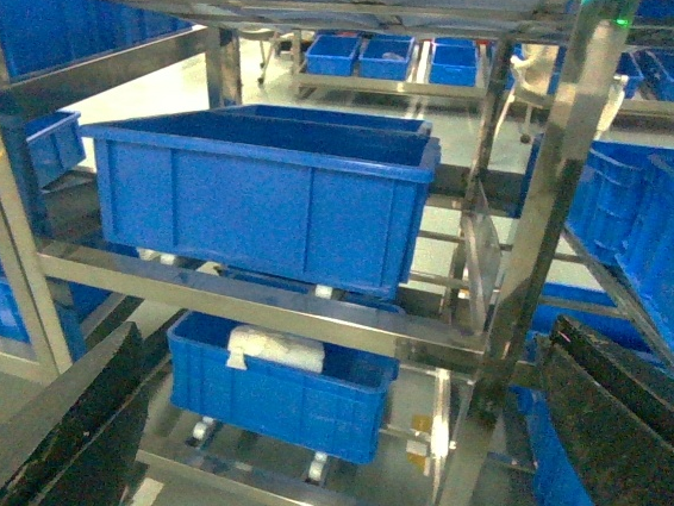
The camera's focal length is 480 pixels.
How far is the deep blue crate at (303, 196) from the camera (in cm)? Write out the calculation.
True size ≈ 44.8 cm
Opposite edges: (95, 153), (419, 220)
Apparent size = √((419 - 95)² + (220 - 153)²) = 331 px
Distance from the camera = focal length · true size / apparent size = 480 · 44.8 / 331 = 65.0 cm
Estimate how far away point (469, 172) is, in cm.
118.5
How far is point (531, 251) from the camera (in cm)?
45.5
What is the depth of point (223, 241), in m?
0.651
